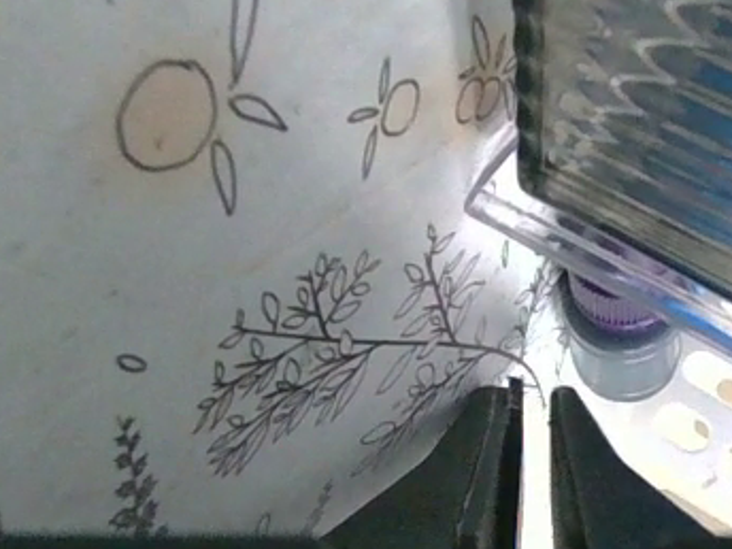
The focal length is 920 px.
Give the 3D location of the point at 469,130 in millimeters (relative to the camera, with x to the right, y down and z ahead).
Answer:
(11, -16, 99)

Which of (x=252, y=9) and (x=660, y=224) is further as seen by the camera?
(x=660, y=224)

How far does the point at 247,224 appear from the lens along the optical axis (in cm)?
7.6

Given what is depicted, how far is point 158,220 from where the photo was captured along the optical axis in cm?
6.7

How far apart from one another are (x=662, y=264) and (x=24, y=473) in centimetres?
6.2

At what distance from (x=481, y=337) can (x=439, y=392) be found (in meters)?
0.011

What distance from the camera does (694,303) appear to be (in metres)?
0.096

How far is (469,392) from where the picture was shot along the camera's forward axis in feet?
0.460

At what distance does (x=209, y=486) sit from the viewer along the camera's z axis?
9.1 cm

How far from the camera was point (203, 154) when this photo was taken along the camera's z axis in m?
0.068

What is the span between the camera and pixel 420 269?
0.105 metres

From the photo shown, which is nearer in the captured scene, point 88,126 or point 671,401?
point 88,126

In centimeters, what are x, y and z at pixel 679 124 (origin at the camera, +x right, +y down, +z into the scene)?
(2.7, -1.3, 7.6)

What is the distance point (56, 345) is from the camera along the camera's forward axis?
66 millimetres

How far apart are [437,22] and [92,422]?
0.145 ft

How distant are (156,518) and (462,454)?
35mm

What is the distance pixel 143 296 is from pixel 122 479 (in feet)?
0.060

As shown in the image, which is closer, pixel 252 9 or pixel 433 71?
pixel 252 9

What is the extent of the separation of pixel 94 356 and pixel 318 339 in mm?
29

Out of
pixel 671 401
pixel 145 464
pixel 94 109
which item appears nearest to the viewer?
pixel 94 109

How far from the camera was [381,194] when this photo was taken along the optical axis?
90mm

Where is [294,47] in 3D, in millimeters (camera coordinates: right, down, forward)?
(-5, -17, 70)

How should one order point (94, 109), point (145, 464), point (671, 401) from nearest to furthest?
point (94, 109), point (145, 464), point (671, 401)
